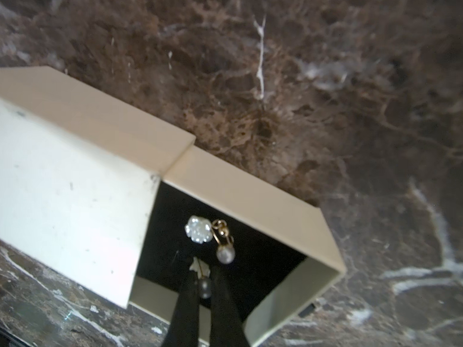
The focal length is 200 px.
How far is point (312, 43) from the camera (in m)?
0.07
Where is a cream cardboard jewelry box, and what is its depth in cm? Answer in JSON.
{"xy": [76, 158], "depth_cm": 6.7}
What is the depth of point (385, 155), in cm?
7.7
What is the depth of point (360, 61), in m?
0.07
